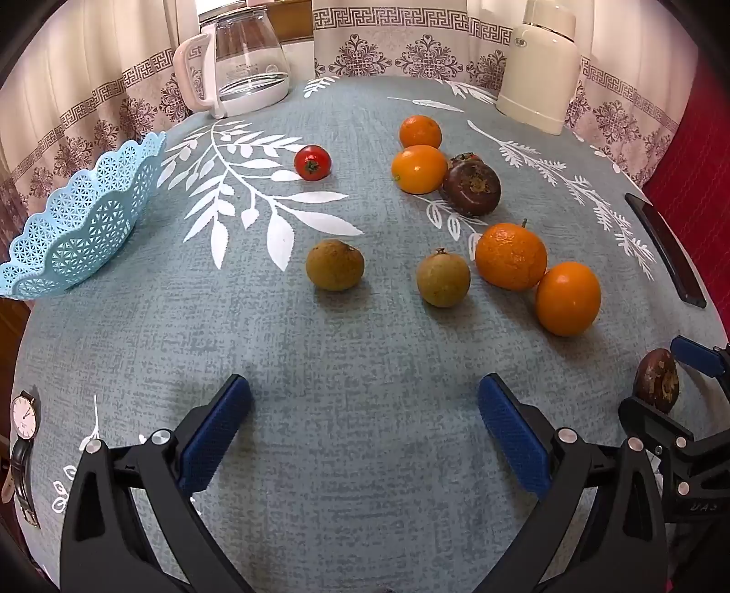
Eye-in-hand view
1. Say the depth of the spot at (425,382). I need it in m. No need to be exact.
approx. 0.11m
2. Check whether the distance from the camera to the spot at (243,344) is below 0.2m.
yes
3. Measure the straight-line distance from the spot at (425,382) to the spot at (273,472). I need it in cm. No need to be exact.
approx. 7cm
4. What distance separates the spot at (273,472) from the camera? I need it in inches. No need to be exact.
approx. 4in
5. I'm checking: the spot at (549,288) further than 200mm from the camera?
no
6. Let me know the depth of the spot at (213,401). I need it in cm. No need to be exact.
approx. 9cm
